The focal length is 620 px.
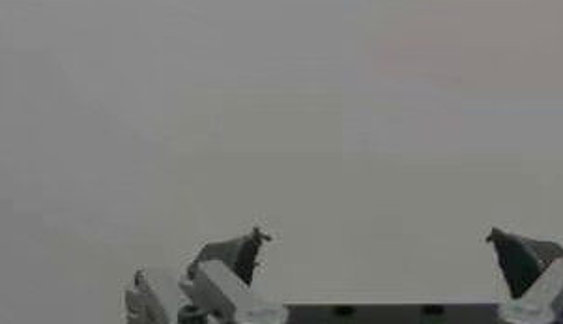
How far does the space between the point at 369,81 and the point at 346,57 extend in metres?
0.037

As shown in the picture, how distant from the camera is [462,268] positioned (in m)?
0.681

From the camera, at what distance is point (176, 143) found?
69.8cm

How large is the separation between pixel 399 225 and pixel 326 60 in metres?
0.200

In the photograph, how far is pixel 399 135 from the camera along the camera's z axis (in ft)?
2.236

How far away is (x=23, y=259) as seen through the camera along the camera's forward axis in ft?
2.351

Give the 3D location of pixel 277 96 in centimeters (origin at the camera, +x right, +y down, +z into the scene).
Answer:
(-0.3, -7.3, 68.7)

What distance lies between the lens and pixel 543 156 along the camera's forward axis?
2.222 feet

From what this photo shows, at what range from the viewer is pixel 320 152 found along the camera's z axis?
687mm

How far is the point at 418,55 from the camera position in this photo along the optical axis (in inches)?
26.58

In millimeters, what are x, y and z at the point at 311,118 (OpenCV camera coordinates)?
(35, -48, 686)

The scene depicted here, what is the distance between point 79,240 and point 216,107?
208 mm

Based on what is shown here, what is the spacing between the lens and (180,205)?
701mm

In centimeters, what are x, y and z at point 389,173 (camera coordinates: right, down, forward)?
(12.2, 1.2, 68.4)

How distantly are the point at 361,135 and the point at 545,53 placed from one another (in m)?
0.229

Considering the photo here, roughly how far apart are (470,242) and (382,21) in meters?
0.265

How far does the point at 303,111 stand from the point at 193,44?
0.143m

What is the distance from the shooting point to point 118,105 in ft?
2.295
